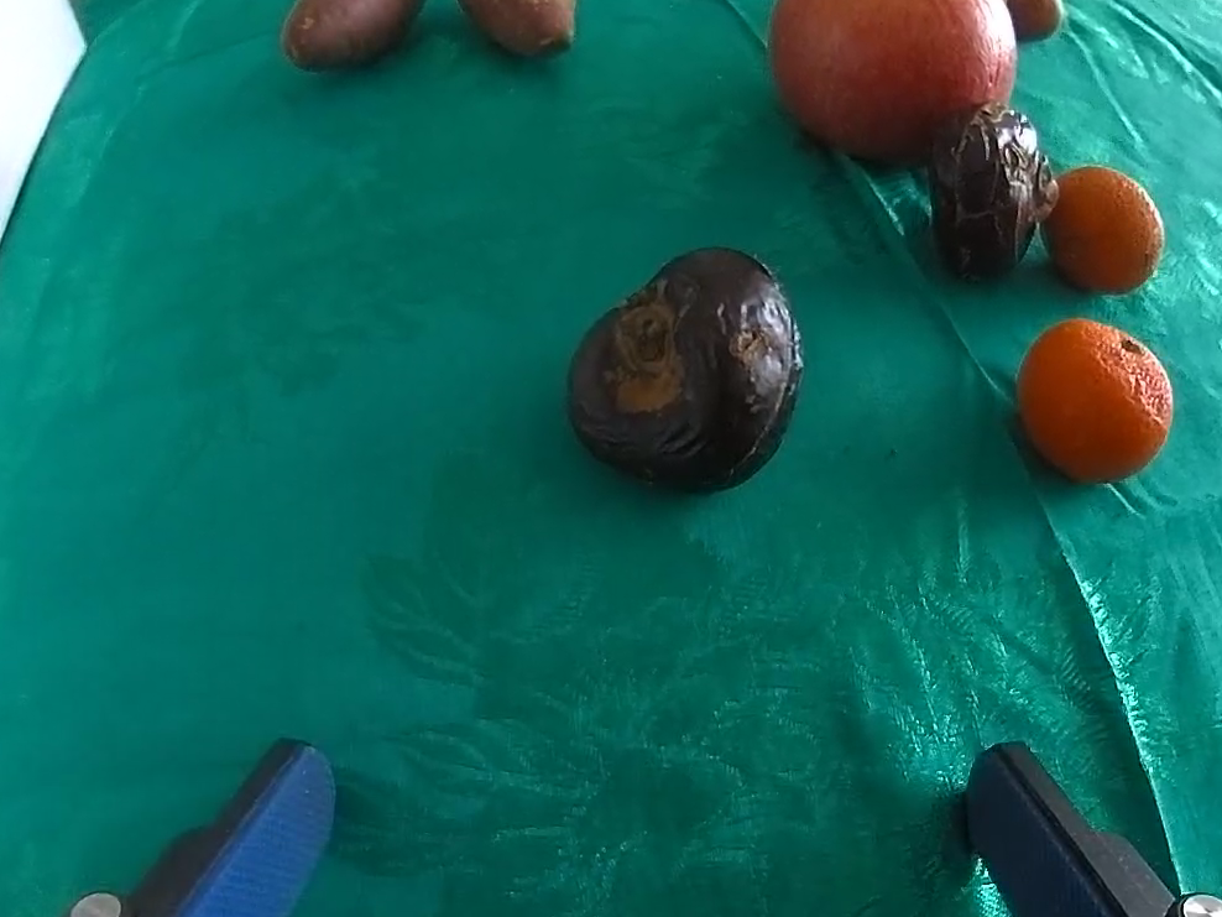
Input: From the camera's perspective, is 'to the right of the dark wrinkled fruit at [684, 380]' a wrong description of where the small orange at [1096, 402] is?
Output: No.
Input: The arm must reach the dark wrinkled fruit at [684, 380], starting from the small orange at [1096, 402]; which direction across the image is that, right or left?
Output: Left.
